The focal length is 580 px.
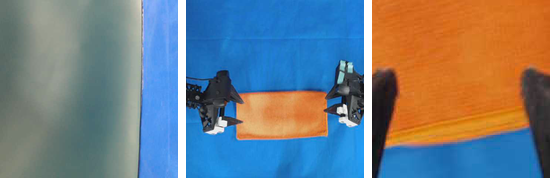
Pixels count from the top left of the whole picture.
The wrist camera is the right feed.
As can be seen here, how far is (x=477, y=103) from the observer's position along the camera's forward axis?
8.70 inches

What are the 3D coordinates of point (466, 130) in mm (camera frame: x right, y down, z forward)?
(2, 16, 222)

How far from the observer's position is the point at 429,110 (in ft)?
0.740

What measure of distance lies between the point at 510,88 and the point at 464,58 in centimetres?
2.1

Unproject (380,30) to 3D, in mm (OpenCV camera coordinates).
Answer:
(-32, -23, 230)

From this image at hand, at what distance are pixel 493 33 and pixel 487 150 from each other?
0.046 meters

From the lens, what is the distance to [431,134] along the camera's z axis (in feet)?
0.739

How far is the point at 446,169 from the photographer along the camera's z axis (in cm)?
23.3

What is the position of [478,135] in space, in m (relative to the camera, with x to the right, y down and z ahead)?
(0.007, 0.017, 0.222)

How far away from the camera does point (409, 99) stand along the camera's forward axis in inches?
8.95

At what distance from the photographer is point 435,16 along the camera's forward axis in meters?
0.224

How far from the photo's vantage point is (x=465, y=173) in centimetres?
23.1

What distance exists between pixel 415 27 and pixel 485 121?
46 mm

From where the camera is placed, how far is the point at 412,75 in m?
0.227

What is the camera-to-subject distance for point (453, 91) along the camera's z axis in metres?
0.223
